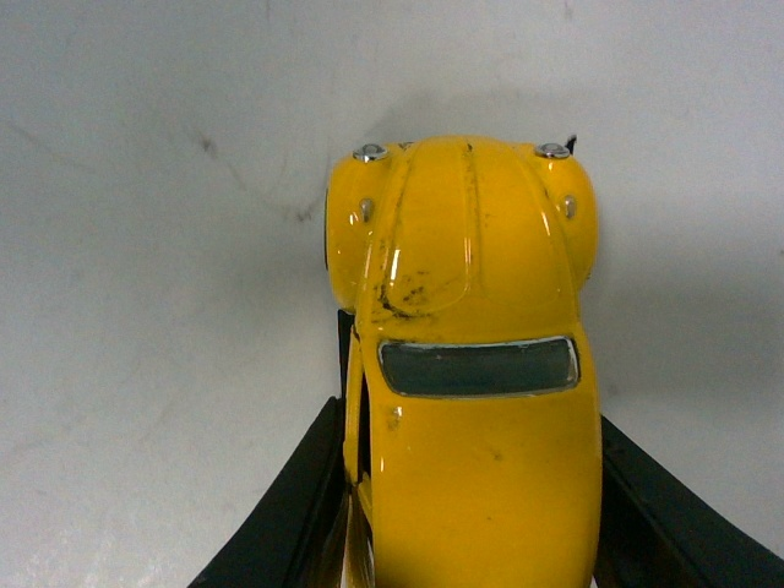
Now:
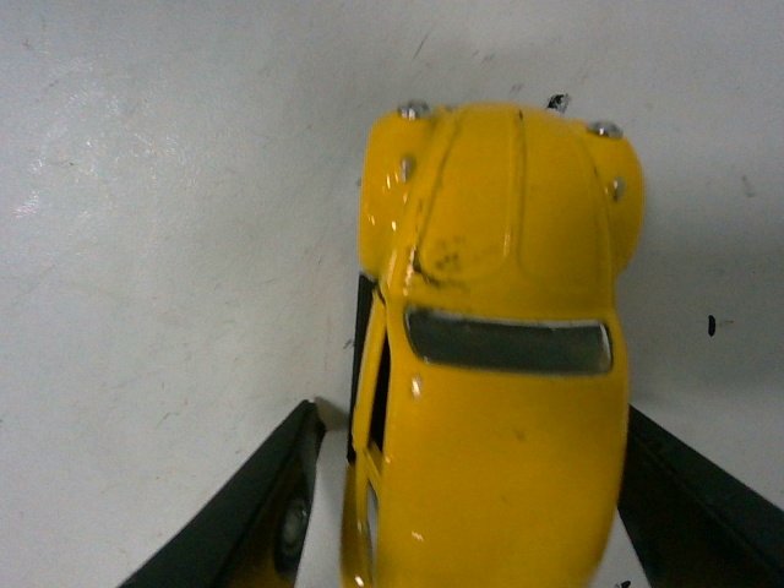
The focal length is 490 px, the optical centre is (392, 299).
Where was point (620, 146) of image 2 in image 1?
moved
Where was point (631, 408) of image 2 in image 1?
on the gripper
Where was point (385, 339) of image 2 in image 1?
moved
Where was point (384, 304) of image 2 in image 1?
moved
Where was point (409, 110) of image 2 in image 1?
moved
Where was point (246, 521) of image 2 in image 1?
on the gripper
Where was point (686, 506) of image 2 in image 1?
on the gripper
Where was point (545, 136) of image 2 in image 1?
moved
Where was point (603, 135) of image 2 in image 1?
moved
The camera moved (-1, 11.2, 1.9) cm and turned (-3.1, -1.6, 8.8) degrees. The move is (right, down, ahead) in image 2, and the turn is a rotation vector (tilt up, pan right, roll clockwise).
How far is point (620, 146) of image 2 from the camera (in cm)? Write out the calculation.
In image 1: it moved, so can't triangulate
Depth ≈ 8.0 cm
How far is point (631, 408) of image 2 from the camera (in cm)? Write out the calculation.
In image 1: it moves with the camera, so can't triangulate
Depth ≈ 8.3 cm
